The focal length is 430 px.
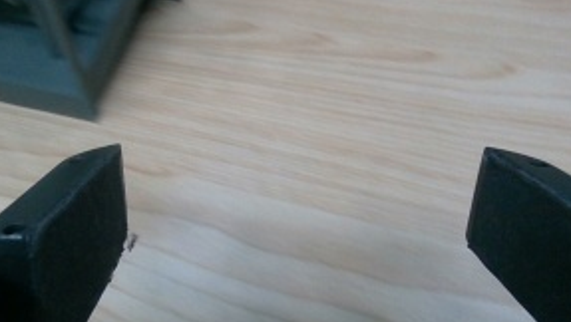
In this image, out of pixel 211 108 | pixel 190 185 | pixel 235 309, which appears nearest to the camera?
pixel 235 309

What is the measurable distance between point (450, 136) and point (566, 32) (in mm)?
96

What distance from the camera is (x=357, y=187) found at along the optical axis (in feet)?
0.501

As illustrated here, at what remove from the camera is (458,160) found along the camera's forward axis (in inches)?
6.36

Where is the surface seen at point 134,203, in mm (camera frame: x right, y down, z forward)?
(-52, 15, 146)

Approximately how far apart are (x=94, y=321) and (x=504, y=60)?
0.631ft

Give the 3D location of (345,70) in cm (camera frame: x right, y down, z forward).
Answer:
(2.6, -4.0, 19.2)

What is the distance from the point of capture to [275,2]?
8.86 inches

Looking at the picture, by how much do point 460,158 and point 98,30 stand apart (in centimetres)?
15.0

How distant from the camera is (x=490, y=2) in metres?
0.227

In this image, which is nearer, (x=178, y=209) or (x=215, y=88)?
(x=178, y=209)

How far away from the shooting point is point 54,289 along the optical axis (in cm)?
6.3

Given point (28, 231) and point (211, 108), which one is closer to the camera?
point (28, 231)

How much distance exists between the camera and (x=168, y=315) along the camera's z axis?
123 millimetres

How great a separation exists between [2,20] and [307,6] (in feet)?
0.467

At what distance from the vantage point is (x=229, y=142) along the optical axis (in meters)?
0.164

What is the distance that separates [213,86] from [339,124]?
0.056 m

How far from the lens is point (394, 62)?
0.643 feet

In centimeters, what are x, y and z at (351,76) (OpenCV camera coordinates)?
(2.8, -3.7, 18.9)

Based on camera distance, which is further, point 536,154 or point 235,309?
point 536,154

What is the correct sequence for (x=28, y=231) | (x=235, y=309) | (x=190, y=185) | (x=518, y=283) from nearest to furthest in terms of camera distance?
1. (x=28, y=231)
2. (x=518, y=283)
3. (x=235, y=309)
4. (x=190, y=185)

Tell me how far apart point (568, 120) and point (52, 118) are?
8.07 inches

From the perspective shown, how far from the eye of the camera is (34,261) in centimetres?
5.9
